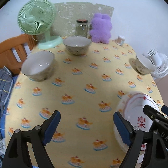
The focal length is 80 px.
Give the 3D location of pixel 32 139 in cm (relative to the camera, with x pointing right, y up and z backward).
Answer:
(-4.9, -5.0, -4.9)

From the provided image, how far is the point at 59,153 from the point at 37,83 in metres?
0.242

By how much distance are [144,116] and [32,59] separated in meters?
0.453

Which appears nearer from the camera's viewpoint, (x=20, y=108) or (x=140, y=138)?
(x=140, y=138)

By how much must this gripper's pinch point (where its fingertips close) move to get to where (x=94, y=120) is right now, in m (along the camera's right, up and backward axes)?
(0.026, -0.056, -0.079)

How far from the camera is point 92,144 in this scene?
16.4cm

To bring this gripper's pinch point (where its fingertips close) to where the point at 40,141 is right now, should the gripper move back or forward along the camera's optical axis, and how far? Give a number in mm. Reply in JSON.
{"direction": "back", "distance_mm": 78}

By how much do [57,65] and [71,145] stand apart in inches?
11.69

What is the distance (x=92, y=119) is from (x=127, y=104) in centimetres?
10.4

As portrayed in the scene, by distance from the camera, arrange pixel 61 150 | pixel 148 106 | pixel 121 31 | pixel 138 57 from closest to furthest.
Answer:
pixel 148 106 < pixel 61 150 < pixel 138 57 < pixel 121 31

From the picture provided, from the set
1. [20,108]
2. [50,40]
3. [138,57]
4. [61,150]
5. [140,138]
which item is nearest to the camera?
[140,138]

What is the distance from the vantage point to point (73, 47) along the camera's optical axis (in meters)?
0.293

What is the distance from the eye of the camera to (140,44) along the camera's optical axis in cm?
55.0

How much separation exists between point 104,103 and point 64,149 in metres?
0.183

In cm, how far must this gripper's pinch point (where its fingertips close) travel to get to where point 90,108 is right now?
10.4

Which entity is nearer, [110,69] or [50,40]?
[110,69]

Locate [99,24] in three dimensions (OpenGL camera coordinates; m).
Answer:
(0.091, 0.369, -0.379)

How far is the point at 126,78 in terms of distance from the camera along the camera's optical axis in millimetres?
308

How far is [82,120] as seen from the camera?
0.205 metres

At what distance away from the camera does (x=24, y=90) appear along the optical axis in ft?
0.789

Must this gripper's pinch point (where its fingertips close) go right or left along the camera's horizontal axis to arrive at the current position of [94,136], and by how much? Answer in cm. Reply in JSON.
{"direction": "right", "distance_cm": 2.4}

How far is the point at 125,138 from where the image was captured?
0.061m

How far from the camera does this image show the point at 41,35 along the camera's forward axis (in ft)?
1.530

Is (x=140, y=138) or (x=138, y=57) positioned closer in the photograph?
(x=140, y=138)

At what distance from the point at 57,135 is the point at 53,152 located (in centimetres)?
5.2

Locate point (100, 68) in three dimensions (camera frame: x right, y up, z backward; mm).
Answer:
(69, 68, -328)

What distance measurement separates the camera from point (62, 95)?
24.4cm
